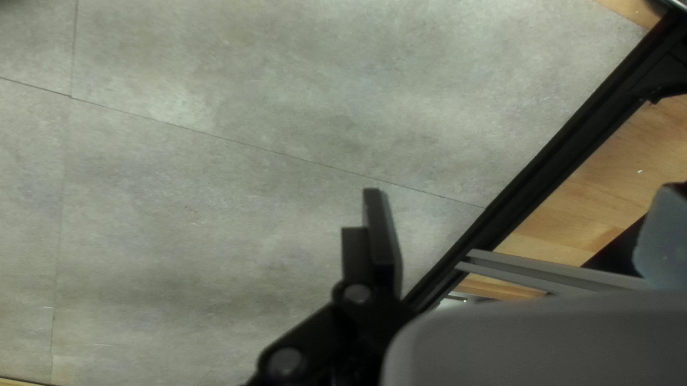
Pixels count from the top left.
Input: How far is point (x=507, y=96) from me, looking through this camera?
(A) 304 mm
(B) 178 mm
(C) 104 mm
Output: (A)
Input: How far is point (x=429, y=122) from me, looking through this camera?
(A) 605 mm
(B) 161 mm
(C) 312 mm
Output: (C)
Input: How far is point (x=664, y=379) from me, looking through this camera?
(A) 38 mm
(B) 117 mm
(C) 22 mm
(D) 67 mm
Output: (D)
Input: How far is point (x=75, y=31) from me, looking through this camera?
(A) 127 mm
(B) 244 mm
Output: (B)
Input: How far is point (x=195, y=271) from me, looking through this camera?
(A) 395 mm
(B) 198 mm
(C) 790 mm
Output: (A)
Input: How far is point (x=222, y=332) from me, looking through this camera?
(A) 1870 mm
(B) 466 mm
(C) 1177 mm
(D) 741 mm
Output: (B)
